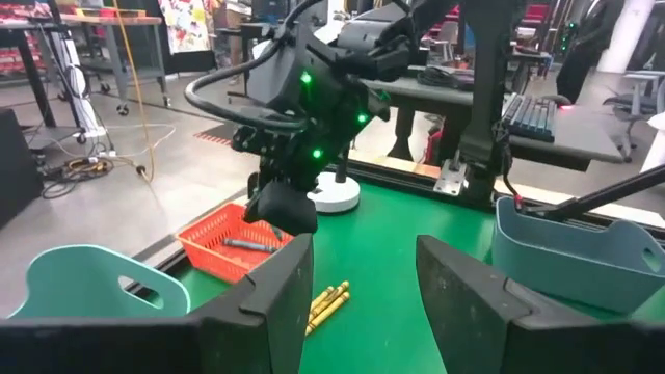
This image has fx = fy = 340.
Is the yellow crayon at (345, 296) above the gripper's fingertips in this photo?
no
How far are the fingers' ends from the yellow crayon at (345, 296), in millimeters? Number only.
346
